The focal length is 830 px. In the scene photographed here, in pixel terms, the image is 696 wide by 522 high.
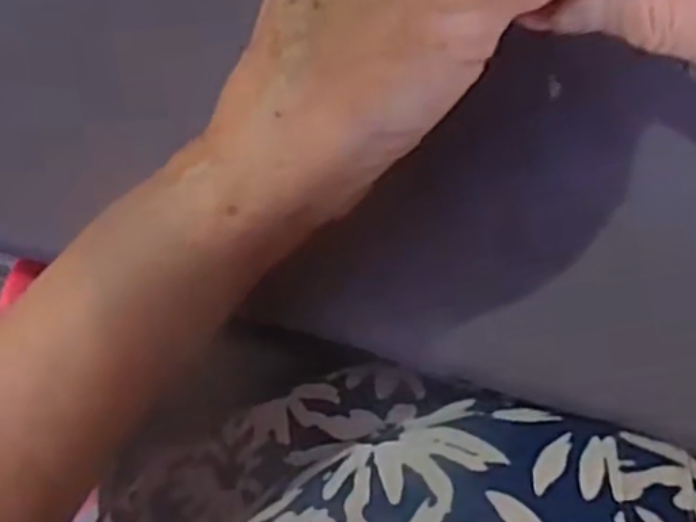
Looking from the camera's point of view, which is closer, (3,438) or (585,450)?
(3,438)

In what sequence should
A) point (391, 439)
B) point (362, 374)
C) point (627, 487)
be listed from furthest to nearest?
point (362, 374)
point (391, 439)
point (627, 487)

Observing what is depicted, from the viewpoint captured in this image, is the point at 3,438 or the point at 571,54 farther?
the point at 571,54

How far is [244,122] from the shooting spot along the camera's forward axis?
0.636 ft

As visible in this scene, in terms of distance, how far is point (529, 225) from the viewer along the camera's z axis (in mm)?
278

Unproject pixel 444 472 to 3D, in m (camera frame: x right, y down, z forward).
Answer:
(0.030, 0.068, 0.273)

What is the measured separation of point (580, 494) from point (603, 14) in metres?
0.142

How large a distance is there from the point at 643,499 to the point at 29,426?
0.183 meters

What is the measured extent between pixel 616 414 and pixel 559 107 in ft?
0.334

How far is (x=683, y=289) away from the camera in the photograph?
280 mm

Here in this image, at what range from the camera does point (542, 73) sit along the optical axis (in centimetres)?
27.7

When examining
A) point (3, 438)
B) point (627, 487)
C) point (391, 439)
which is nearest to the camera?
point (3, 438)

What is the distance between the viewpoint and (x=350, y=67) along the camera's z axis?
0.190 meters

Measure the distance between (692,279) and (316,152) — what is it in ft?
0.492

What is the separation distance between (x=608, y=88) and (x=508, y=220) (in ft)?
0.171

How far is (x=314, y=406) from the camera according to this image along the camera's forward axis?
1.051 ft

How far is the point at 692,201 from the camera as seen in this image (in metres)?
0.277

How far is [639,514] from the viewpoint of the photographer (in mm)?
259

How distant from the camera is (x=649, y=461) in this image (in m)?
0.280

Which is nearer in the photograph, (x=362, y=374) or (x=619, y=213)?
(x=619, y=213)

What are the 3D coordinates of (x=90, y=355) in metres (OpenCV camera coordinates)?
(-0.069, 0.025, 0.214)

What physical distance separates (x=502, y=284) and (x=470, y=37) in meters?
0.099

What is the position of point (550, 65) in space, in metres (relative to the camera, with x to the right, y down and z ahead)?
(0.065, -0.064, 0.277)
